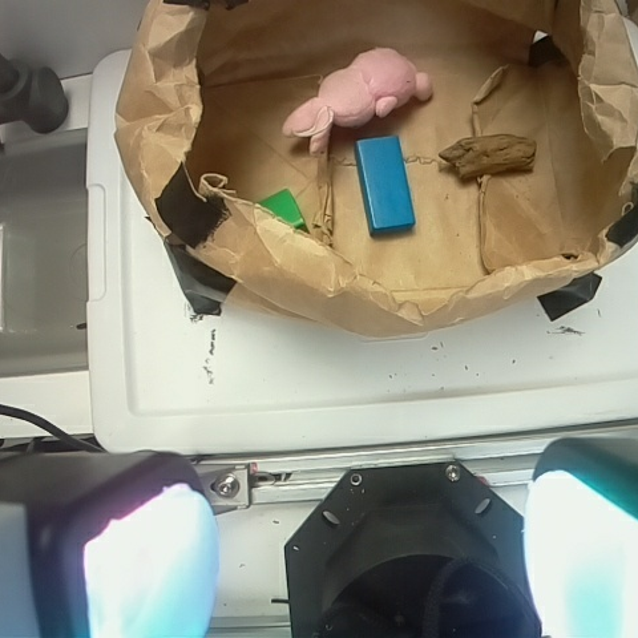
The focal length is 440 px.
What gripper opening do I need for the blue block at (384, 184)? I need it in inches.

1.2 inches

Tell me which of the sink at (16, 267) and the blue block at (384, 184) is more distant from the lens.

the sink

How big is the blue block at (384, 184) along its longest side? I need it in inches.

2.5 inches

